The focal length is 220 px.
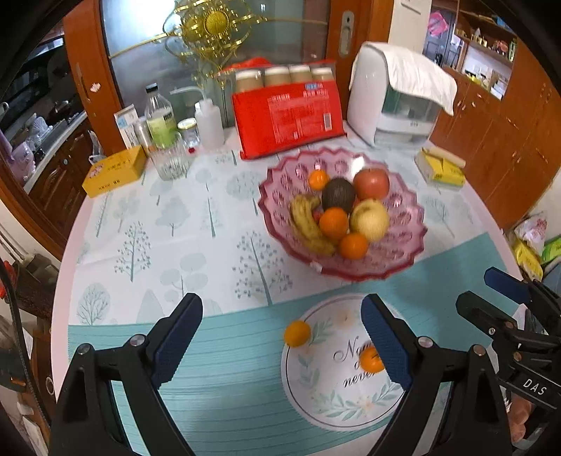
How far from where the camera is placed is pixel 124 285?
29.7cm

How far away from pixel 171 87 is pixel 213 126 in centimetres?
20.9

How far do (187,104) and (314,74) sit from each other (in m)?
0.334

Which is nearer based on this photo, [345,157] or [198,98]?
[345,157]

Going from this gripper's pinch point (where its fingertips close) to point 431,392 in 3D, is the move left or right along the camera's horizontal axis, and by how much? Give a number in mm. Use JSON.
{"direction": "right", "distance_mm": 49}

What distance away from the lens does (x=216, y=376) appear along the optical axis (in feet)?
0.771

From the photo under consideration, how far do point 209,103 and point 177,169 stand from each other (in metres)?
0.174

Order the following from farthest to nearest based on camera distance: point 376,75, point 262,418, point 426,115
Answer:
point 426,115
point 376,75
point 262,418

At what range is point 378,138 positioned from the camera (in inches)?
19.67

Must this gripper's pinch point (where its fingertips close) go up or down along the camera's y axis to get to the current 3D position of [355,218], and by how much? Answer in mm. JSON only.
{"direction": "up", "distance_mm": 65}

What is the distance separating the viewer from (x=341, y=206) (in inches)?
13.15

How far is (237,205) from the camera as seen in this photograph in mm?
396

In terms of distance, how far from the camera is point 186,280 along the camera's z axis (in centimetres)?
31.0

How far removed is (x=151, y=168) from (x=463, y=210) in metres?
0.829

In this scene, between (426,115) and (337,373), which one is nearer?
(337,373)

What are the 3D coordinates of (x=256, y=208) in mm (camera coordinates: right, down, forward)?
(-41, -53, 391)

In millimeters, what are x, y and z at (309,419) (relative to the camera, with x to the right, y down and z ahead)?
(39, 235, 204)

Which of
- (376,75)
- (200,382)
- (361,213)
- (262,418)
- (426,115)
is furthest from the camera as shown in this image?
(426,115)

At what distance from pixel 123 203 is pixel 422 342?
55.0cm

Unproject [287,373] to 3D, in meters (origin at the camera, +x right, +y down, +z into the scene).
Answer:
(0.011, 0.177, 0.242)

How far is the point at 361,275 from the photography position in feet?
0.805

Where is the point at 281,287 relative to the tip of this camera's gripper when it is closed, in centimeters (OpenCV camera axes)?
(0.3, 3.8, 17.9)

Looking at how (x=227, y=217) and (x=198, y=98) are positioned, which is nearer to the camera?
(x=227, y=217)

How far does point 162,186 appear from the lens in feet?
1.401

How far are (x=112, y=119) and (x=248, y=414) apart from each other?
763 mm

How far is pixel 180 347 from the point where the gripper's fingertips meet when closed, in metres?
0.068

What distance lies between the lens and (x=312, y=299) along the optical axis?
0.300 m
